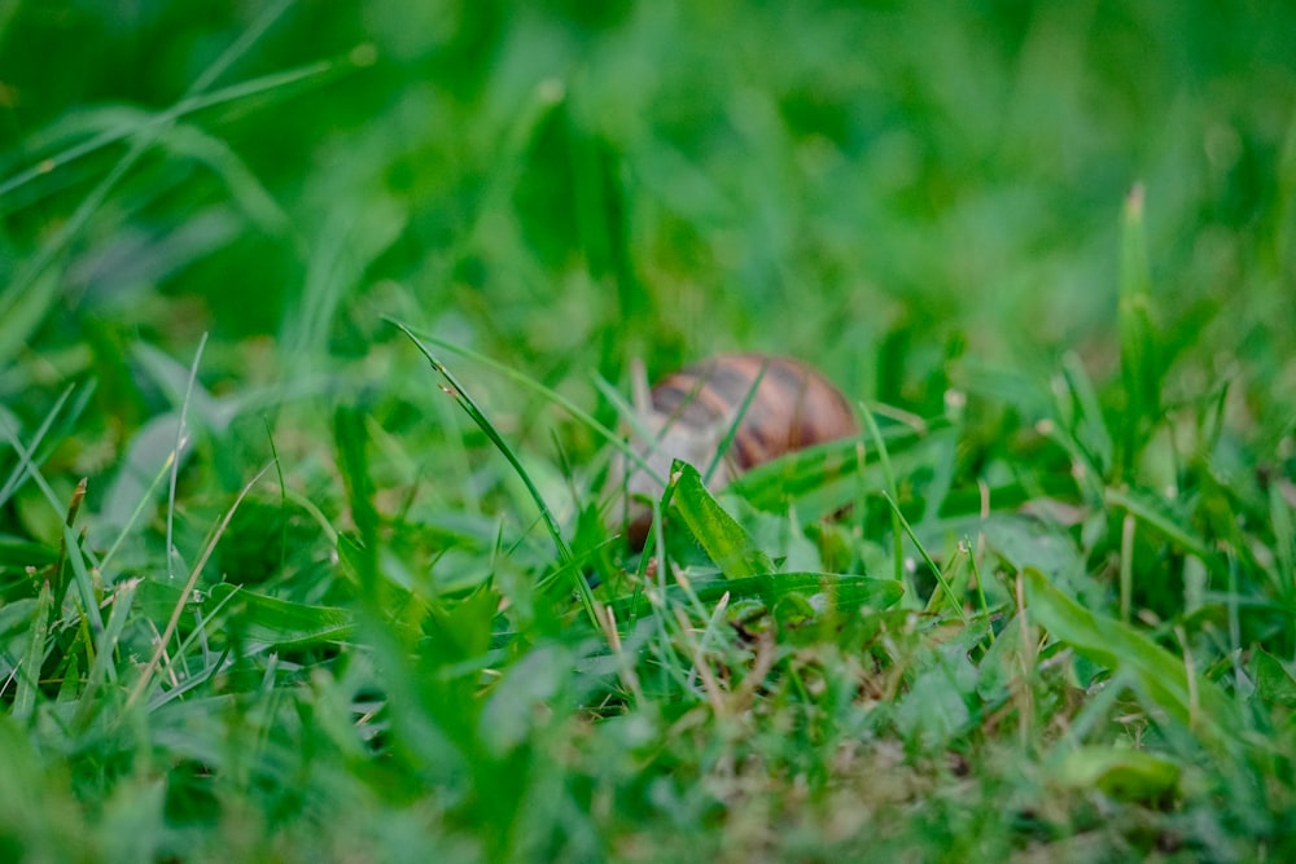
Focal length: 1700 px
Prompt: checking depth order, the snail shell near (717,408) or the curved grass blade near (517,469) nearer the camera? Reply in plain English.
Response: Between the snail shell near (717,408) and the curved grass blade near (517,469), the one more in the foreground is the curved grass blade.

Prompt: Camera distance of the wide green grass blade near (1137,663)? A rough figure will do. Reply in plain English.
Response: The distance between the lens and the wide green grass blade near (1137,663) is 19 cm.

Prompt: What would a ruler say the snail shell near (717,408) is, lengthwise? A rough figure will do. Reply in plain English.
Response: The longest side of the snail shell near (717,408) is approximately 3 cm.

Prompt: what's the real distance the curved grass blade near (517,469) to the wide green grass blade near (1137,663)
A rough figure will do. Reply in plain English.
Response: Straight-line distance, the curved grass blade near (517,469) to the wide green grass blade near (1137,663): 8 cm.

